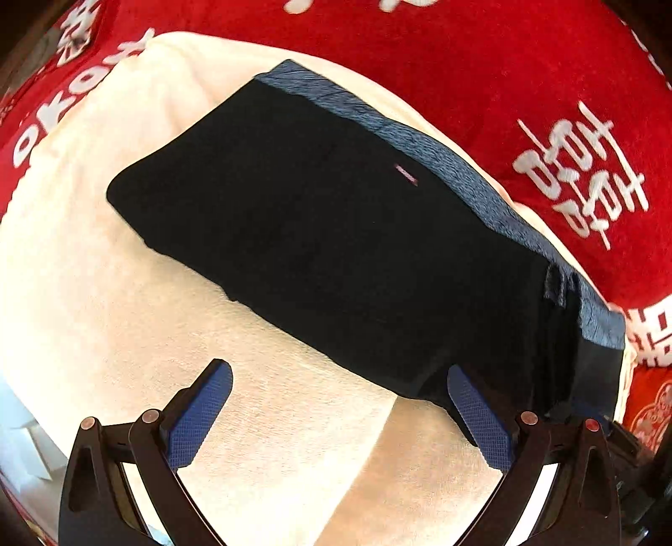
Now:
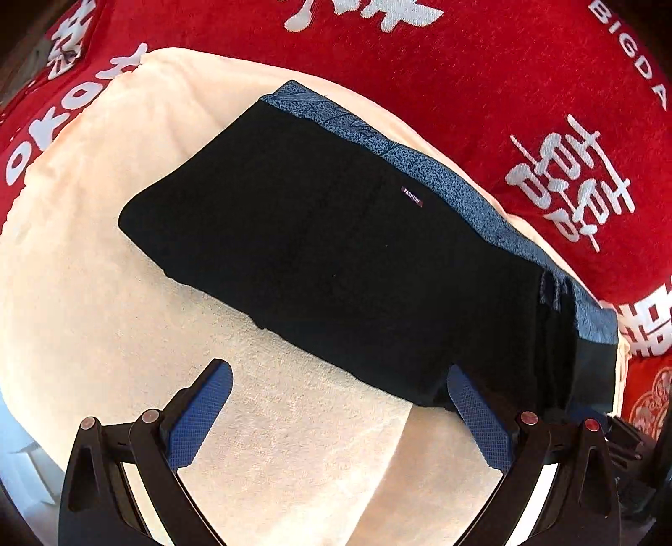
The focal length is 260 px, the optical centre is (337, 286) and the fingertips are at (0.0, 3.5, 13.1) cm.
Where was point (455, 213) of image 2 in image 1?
[454, 195]
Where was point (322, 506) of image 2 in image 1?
[294, 492]
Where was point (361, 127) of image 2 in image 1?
[356, 104]
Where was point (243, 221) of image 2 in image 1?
[224, 195]
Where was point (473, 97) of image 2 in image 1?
[477, 79]
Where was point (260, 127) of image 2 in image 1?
[250, 104]
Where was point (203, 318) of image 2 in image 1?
[183, 290]
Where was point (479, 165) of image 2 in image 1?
[484, 150]
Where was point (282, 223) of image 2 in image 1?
[263, 199]
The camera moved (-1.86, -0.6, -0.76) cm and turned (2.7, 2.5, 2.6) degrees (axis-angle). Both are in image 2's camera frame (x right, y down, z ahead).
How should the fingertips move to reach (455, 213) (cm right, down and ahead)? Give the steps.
Match in image 1: (454, 195)
Lens distortion: large, but it has little effect on this depth
With the camera's turn undone = (454, 195) rotated by (-2.7, -2.5, -2.6) degrees = (435, 205)
Parallax in x = 435 - 455 = -20 px
Pixels from centre = 435 - 337 = 98 px
Depth = (focal length * move right - pixels from centre * move ahead) / parallax = (260 * (-1.86) - 98 * (-0.76)) / (-20) = (-483.6 - (-74.48)) / (-20) = -409.12 / (-20) = 20.5 cm
Right of the camera ~ 10.3 cm
Down from the camera ~ -6.4 cm
Offset = (right, down, depth) - fingertips = (10.3, -6.4, 20.5) - (0.0, 3.5, 13.1) = (10.3, -9.9, 7.4) cm
Is that point where the fingertips would close? no
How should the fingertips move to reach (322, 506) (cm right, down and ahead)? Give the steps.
Match in image 1: (294, 492)
Lens distortion: too large to triangulate
Depth by eye ~ 13.6 cm
Right of the camera ~ -1.1 cm
Down from the camera ~ 15.7 cm
Offset = (right, down, depth) - fingertips = (-1.1, 15.7, 13.6) - (0.0, 3.5, 13.1) = (-1.1, 12.2, 0.5) cm
Is that point where the fingertips would close? no
